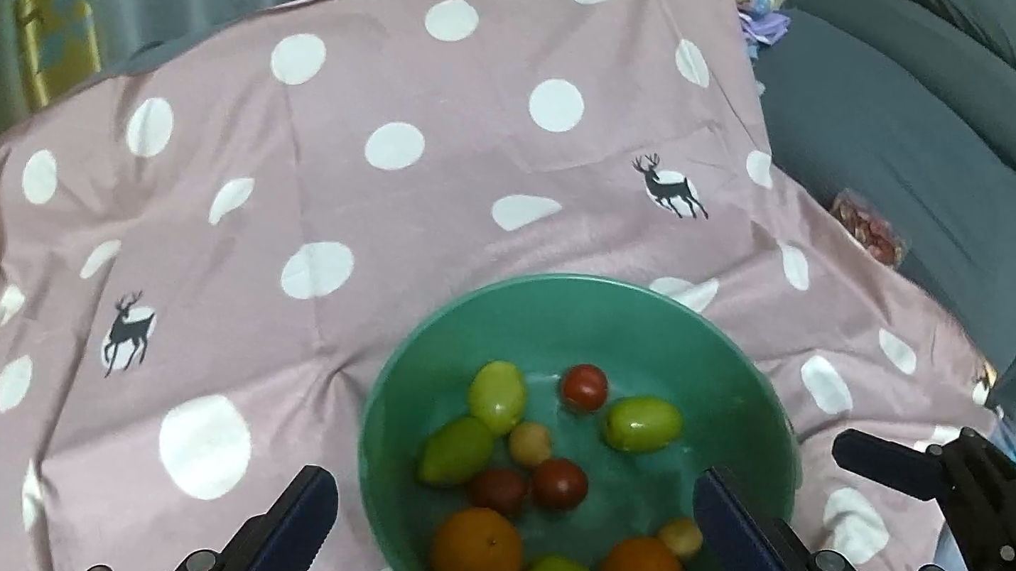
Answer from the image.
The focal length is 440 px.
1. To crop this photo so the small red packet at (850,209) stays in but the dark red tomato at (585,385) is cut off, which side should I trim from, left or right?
left
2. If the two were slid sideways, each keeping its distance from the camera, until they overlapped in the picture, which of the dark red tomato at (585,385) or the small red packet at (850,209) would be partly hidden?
the small red packet
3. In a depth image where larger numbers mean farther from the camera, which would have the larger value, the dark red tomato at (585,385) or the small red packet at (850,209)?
the small red packet
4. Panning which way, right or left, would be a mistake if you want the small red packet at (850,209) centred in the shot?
left
